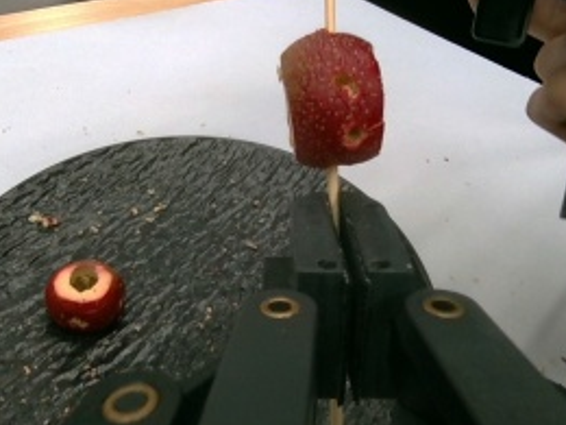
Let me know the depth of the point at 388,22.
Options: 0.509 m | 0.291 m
0.509 m
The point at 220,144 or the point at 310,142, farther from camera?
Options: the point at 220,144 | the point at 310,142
the point at 220,144
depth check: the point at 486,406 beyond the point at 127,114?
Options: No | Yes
No
